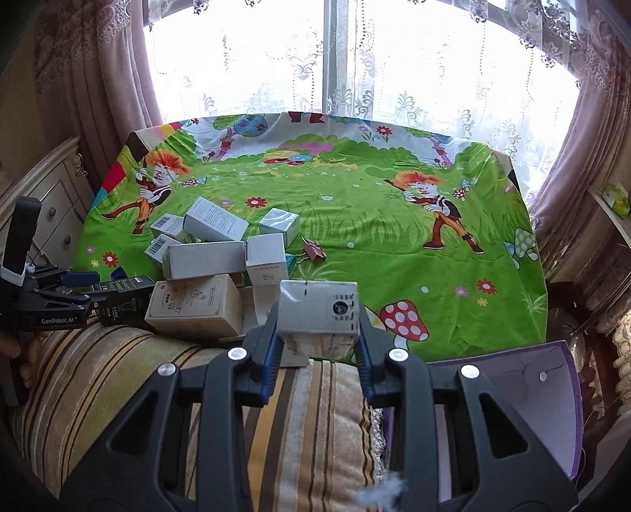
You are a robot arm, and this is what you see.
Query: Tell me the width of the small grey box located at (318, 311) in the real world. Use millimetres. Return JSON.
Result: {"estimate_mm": 32}
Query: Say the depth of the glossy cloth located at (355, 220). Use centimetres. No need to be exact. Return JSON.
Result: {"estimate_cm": 39}
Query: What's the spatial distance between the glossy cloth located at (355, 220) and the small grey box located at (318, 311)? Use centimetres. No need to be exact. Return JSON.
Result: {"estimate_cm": 30}
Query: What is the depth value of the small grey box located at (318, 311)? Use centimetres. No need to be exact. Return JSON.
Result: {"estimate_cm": 9}
